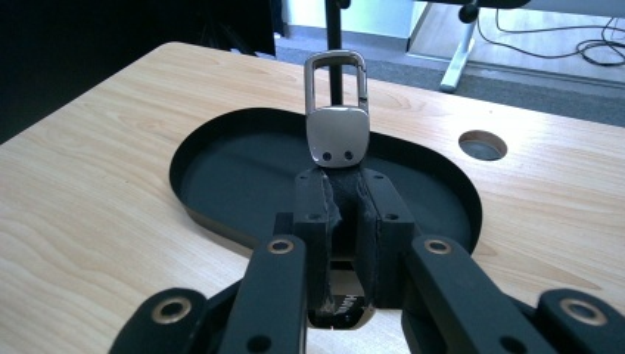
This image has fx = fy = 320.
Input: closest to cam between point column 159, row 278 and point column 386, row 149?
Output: point column 159, row 278
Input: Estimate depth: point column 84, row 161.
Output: 37.8cm
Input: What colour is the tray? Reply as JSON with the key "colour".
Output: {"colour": "black"}
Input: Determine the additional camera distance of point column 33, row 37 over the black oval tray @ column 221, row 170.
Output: 52.3cm
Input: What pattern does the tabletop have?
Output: Light wood grain
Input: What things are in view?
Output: A gripper holding a metal clip, an oval tray, a table with a round hole, and some cables on the floor behind.
